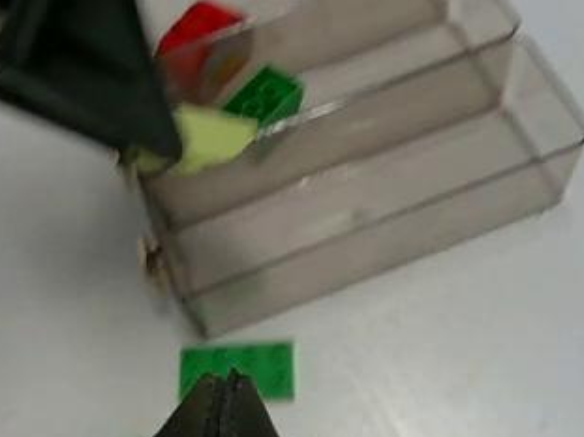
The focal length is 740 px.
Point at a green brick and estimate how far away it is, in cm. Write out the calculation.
Position in the image: (267, 364)
Endpoints: (181, 372), (293, 372)
Size in pixels = 293 - 181 = 112 px
Actual size: about 6.3 cm
Distance from the camera = focal length * actual size / size in pixels = 740 * 6.3 / 112 = 41.6 cm
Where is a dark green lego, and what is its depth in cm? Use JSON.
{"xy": [267, 100], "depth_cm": 45.9}
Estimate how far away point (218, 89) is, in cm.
47.6
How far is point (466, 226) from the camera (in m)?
0.405
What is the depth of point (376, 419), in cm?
39.0
